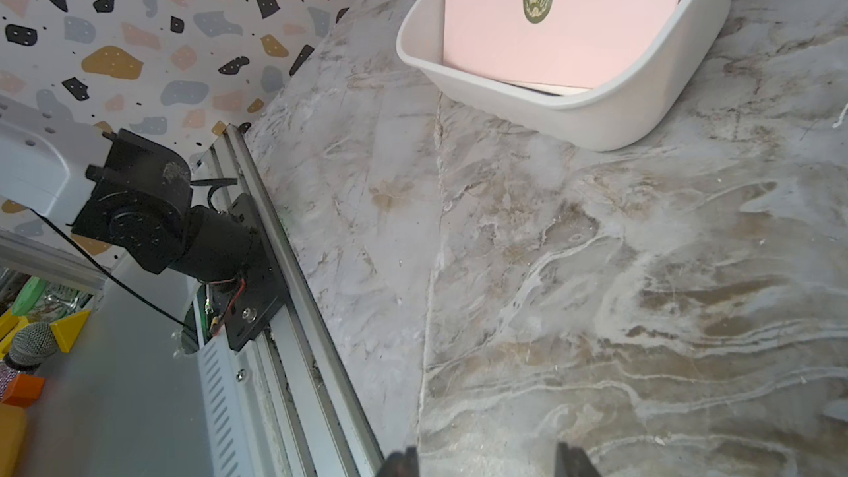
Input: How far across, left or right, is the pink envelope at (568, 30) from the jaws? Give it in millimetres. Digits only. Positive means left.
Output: -54
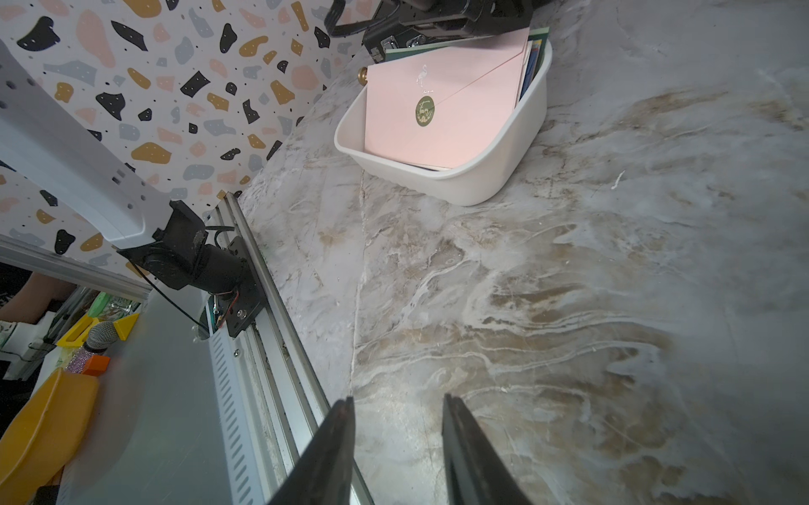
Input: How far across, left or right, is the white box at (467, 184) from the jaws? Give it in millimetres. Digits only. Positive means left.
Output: -59
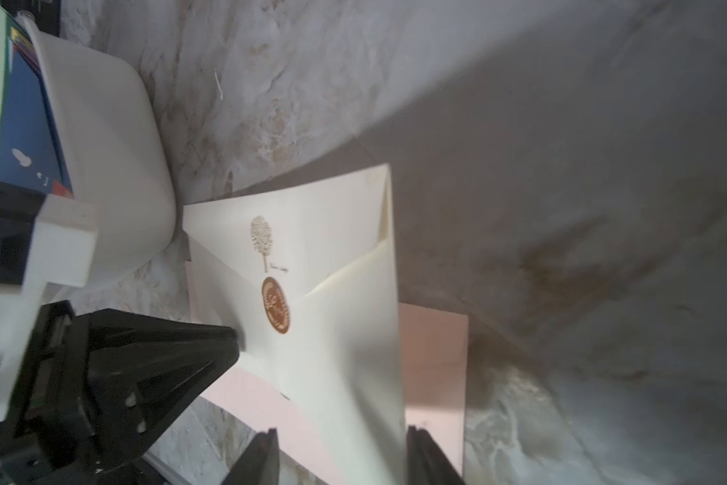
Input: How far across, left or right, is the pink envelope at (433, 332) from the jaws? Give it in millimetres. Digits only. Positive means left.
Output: -35
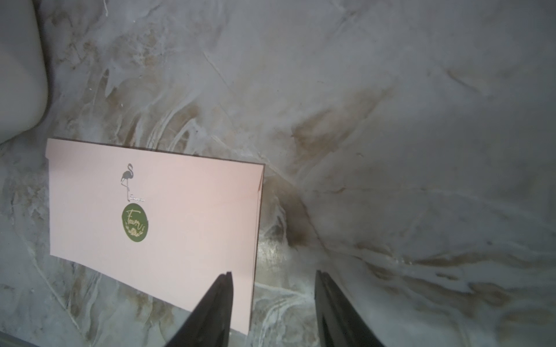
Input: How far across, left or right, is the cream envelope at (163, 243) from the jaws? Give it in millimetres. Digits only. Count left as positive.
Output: 88
